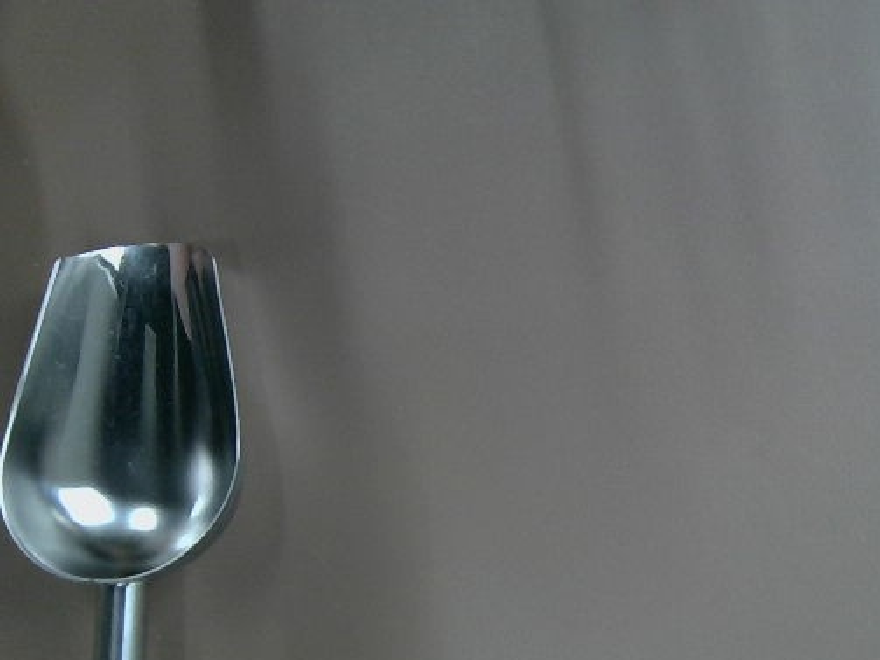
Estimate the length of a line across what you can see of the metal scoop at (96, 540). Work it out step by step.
Real size ≈ 7.7 cm
Edge pixels: (13, 540), (209, 540)
Size in the image = 209 − 13 = 196 px
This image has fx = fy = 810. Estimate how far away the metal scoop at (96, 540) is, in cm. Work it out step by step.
Distance = focal length × real size ÷ size in the image = 810 × 7.7 ÷ 196 = 31.8 cm
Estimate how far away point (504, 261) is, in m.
0.364
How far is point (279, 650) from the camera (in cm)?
36.2
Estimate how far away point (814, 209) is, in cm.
36.4
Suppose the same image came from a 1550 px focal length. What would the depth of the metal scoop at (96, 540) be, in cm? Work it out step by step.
Distance = focal length × real size ÷ size in the image = 1550 × 7.7 ÷ 196 = 60.9 cm
